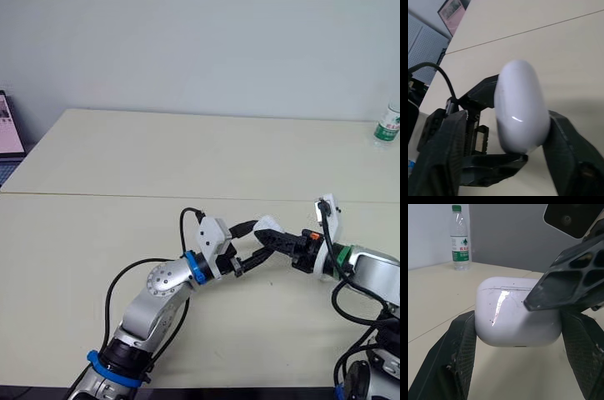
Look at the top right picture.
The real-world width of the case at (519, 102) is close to 1.0 in.
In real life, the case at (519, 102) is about 1.9 in long.
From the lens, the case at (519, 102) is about 3.0 in away.
